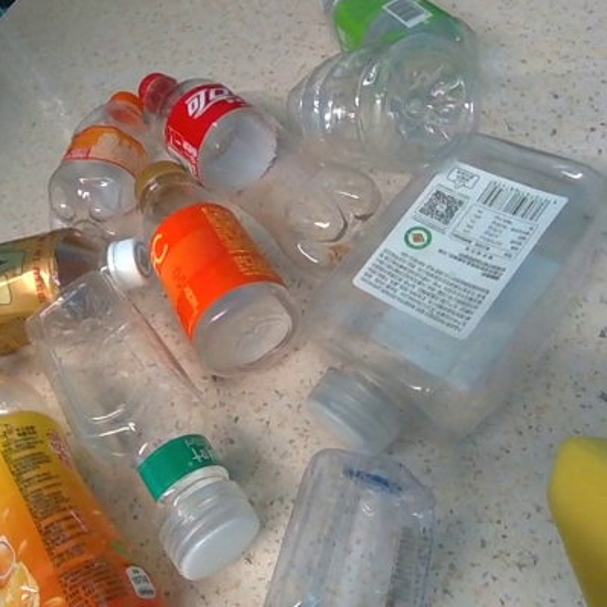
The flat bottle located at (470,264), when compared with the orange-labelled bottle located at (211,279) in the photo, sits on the right.
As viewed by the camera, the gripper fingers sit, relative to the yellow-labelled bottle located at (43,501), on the right.
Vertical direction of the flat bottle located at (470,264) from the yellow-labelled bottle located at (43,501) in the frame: up
